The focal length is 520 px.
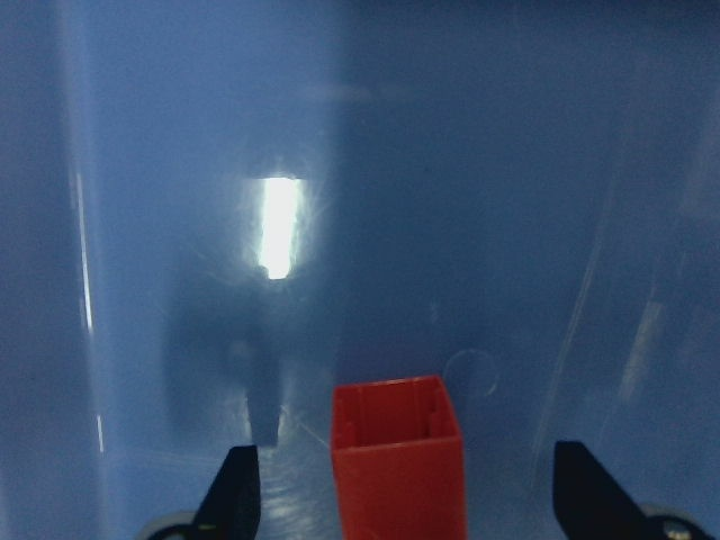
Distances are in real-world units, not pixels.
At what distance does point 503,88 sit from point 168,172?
8.7 cm

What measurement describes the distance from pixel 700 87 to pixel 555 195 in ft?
0.15

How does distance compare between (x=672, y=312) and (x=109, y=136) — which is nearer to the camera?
(x=109, y=136)

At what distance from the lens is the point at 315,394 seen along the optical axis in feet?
0.50

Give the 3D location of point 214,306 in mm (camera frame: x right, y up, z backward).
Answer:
(-41, -10, -143)

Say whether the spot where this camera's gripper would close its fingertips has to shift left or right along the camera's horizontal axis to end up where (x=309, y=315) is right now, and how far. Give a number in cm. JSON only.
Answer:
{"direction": "left", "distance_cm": 2.7}

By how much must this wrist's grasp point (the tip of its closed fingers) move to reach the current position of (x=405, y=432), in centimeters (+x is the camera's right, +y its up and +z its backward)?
(-0.1, 1.6, 2.4)

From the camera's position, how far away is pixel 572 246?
0.14 meters

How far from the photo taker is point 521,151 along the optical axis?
135 millimetres

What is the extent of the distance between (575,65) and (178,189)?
105 mm

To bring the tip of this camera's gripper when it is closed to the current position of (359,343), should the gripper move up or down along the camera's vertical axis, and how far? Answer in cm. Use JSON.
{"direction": "up", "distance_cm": 3.7}

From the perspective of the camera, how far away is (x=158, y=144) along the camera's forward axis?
0.13 metres

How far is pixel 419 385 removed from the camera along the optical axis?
14.5 cm

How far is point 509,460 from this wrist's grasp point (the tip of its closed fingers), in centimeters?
3.3

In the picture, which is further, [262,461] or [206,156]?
[262,461]

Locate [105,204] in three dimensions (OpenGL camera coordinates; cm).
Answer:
(-6.7, 1.7, -13.4)

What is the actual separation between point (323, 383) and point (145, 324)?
0.171 ft

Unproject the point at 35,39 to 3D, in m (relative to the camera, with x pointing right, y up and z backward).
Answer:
(-0.075, 0.052, -0.118)

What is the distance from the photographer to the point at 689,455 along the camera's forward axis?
16.4cm

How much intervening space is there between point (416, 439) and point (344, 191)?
0.07 meters

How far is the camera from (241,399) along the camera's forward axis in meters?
0.15

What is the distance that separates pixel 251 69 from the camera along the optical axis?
0.415 feet

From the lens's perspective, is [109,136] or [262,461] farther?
[262,461]

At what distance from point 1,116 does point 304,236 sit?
0.240 feet

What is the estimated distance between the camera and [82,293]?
13.9 centimetres
